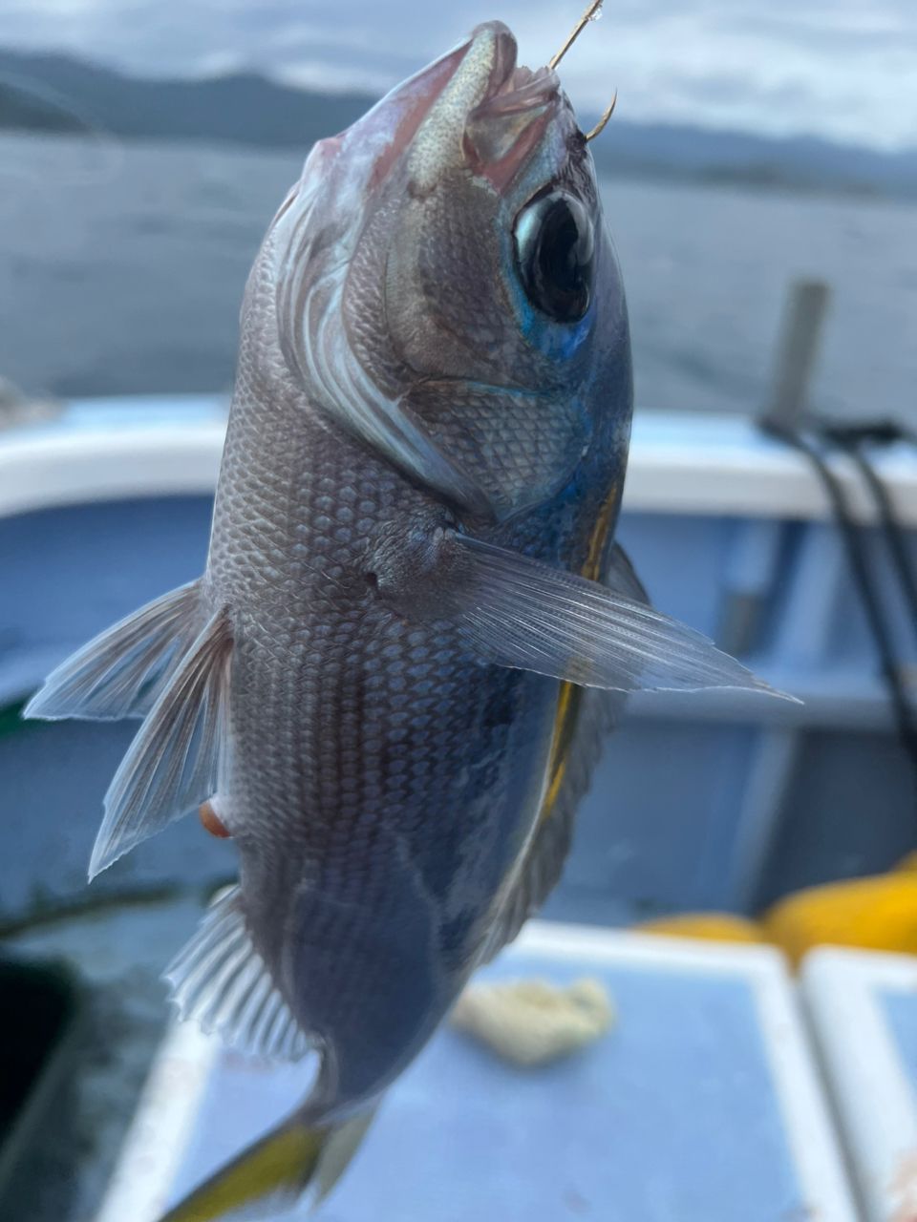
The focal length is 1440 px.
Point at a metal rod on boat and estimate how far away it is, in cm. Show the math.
Position in the image: (796, 352)
Opposite edges: (780, 426), (813, 280)
Size in pixels = √((813 - 780)² + (426 - 280)²) = 150 px
True size ≈ 17.0 cm
Distance = focal length · true size / size in pixels = 1440 · 17.0 / 150 = 163.2 cm
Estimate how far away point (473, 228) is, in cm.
46.6
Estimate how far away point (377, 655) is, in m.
0.495
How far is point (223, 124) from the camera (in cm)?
83.5
